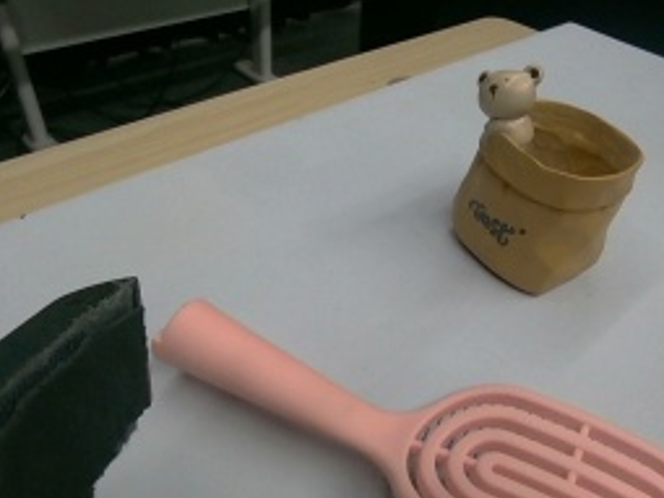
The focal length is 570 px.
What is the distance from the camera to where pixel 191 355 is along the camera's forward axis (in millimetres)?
228

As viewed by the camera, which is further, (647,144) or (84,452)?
(647,144)

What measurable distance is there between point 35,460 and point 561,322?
0.274 meters

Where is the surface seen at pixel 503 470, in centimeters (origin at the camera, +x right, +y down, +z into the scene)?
(6.0, 7.8, 19.3)

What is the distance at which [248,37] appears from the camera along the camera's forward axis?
2197 millimetres

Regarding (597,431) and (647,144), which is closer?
(597,431)

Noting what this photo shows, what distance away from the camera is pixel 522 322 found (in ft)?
0.945

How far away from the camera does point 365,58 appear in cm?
57.3

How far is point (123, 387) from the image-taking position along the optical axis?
0.268 feet

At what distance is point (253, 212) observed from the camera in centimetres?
34.3

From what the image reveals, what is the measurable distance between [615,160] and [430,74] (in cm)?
25.4

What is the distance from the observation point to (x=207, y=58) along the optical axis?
6.788ft

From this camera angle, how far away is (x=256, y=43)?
76.06 inches

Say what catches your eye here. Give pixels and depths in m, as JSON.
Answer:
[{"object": "handle", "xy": [256, 363], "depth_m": 0.225}]

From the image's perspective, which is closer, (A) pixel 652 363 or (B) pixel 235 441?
(B) pixel 235 441

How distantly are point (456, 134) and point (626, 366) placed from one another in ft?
0.729

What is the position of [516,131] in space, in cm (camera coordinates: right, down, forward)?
(9.0, -5.7, 27.2)

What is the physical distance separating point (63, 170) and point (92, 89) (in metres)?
1.606
